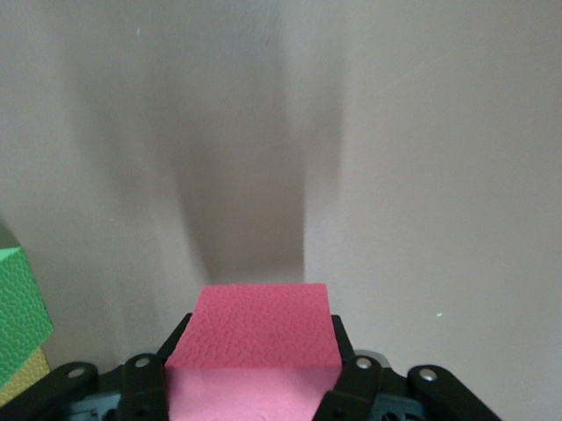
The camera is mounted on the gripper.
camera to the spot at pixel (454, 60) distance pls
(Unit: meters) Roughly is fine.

0.18

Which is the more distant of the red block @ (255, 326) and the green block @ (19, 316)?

green block

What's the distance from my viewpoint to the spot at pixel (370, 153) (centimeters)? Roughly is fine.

20

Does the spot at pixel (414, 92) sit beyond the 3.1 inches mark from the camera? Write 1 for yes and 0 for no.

1

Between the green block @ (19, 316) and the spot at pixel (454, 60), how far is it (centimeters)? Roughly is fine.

28

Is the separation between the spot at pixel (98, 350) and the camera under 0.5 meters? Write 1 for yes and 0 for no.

1

